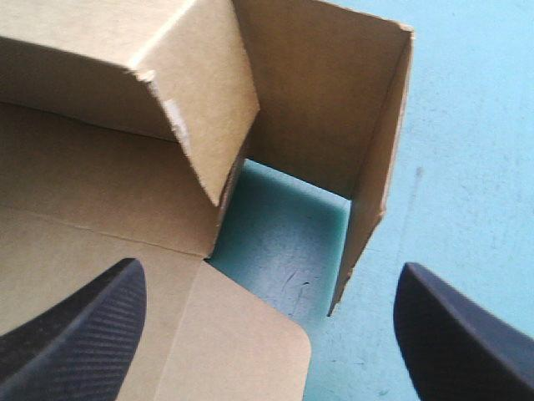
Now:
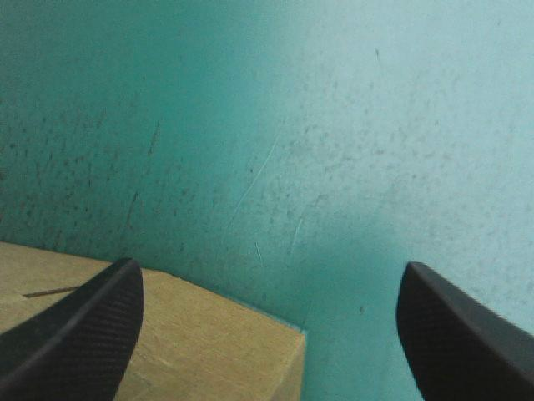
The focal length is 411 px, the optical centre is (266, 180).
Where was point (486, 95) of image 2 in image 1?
[464, 84]
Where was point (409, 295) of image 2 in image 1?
on the gripper
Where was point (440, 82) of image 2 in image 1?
[437, 74]
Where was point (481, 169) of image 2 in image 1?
[464, 120]
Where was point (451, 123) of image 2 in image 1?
[445, 95]
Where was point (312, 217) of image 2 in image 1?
hidden
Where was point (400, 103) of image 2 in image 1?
[413, 81]
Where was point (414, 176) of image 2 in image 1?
[423, 119]
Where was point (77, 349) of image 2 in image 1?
on the gripper
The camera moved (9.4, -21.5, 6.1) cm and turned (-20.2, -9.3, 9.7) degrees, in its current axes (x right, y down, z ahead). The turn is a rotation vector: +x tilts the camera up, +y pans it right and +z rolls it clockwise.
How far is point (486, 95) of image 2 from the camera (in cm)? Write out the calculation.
Match in image 1: (464, 84)
Lens distortion: small
Without the rotation = (464, 84) rotated by (20.2, 9.3, -9.7) degrees = (565, -165)
Shift in y = -165 - 95 = -260 px
Pixels from centre = -165 - 180 = -345 px
Depth = (focal length × move down - pixels from centre × move ahead) / shift = (411 × (-21.5) - (-345) × 6.1) / (-260) = (-8836.5 - (-2104.5)) / (-260) = -6732 / (-260) = 25.9 cm
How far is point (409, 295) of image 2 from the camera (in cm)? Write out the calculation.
Match in image 1: it moves with the camera, so can't triangulate
Estimated depth ≈ 11.3 cm
